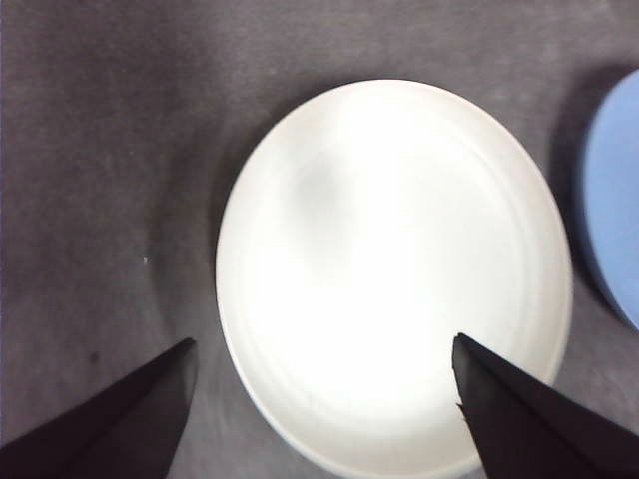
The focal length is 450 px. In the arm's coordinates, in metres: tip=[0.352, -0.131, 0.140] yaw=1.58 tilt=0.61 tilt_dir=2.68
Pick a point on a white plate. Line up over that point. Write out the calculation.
White plate: at (391, 225)
Where the gripper would land: (265, 337)
Gap right in the image ≈ 0.072 m
Gap up in the image ≈ 0.061 m
Image right, in the arm's axes = (cos(yaw), sin(yaw)) = (cos(1.58), sin(1.58)) = (-0.009, 1.000)
Image up, in the arm's axes = (-sin(yaw), cos(yaw)) = (-1.000, -0.009)
Move = gap right × image right + gap up × image up = 0.072 × (-0.009, 1.000) + 0.061 × (-1.000, -0.009) = (-0.062, 0.071) m
Goal = tip + move = (0.352, -0.131) + (-0.062, 0.071) = (0.290, -0.060) m
Length of the move = √((-0.062)² + 0.071²) = 0.094 m
Already lined up (within 0.02 m)? 0.094 ≥ 0.02, so no
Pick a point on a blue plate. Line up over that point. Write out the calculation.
Blue plate: at (609, 179)
Where the gripper would land: (265, 337)
Gap right in the image ≈ 0.234 m
Gap up in the image ≈ 0.102 m
Image right, in the arm's axes = (cos(yaw), sin(yaw)) = (cos(1.58), sin(1.58)) = (-0.009, 1.000)
Image up, in the arm's axes = (-sin(yaw), cos(yaw)) = (-1.000, -0.009)
Move = gap right × image right + gap up × image up = 0.234 × (-0.009, 1.000) + 0.102 × (-1.000, -0.009) = (-0.104, 0.233) m
Goal = tip + move = (0.352, -0.131) + (-0.104, 0.233) = (0.248, 0.102) m
Length of the move = √((-0.104)² + 0.233²) = 0.255 m
Already lined up (within 0.02 m)? 0.255 ≥ 0.02, so no
